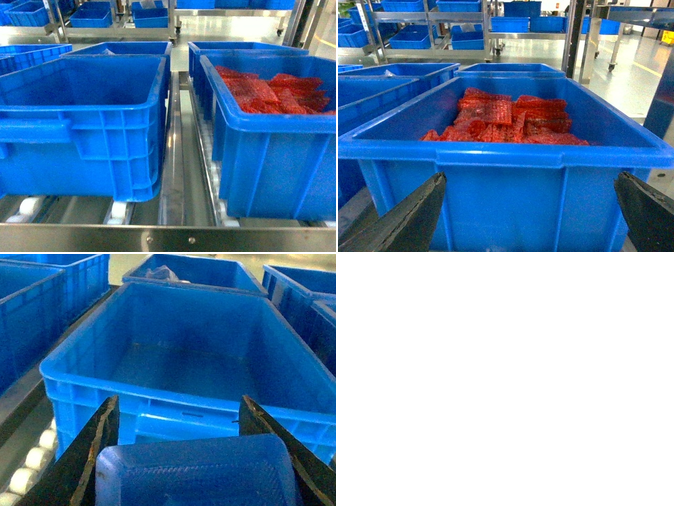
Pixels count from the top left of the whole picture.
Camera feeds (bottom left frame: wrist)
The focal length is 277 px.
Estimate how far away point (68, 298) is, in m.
0.78
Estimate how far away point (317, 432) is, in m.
0.25
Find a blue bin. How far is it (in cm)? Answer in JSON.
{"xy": [74, 362], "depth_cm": 35.2}
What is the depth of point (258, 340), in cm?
58.8
